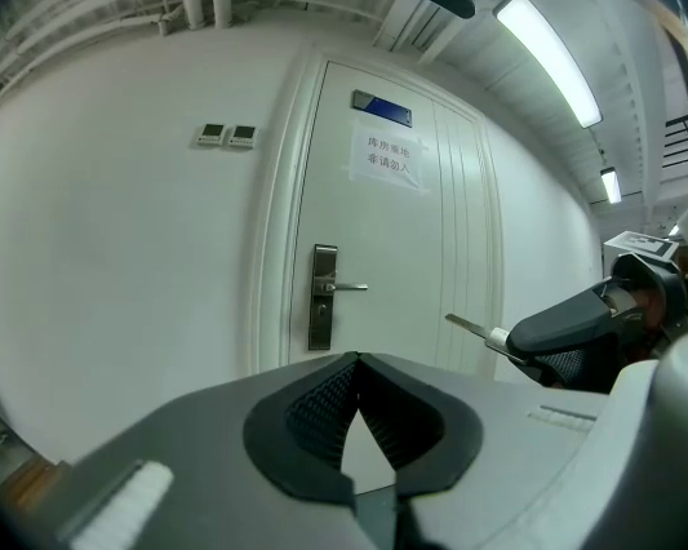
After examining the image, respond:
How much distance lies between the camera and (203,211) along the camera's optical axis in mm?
488

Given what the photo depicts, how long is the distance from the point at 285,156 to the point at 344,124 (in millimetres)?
265

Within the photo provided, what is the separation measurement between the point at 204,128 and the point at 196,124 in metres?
0.040

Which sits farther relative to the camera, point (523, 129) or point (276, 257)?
point (523, 129)

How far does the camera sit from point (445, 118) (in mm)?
729

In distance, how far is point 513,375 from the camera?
2.877 feet

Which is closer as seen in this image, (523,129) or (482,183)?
(482,183)

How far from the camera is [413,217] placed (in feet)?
2.217

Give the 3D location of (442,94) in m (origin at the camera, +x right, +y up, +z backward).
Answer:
(0.510, 0.958, -0.715)

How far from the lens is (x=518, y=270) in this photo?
856mm

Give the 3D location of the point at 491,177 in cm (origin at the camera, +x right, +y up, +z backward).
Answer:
(77.6, 51.1, -79.4)

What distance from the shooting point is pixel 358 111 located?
612 mm

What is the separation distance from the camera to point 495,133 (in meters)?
0.838

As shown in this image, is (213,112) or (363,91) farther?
(363,91)

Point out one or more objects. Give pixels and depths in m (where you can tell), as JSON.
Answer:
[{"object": "lock plate", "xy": [324, 297], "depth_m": 0.592}, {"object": "key", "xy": [470, 325]}, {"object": "paper notice", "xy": [387, 154], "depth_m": 0.647}]

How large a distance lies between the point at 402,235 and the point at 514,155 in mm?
1162

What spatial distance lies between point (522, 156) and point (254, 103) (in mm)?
1670

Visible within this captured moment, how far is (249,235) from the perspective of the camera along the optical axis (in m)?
0.526
